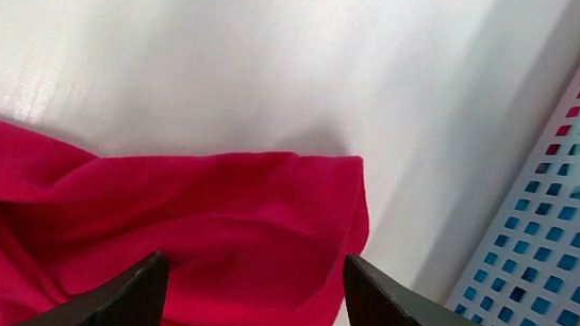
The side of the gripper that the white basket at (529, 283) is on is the right.
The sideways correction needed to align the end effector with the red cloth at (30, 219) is 8 centimetres left.
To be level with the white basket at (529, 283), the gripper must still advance 1 centimetre.
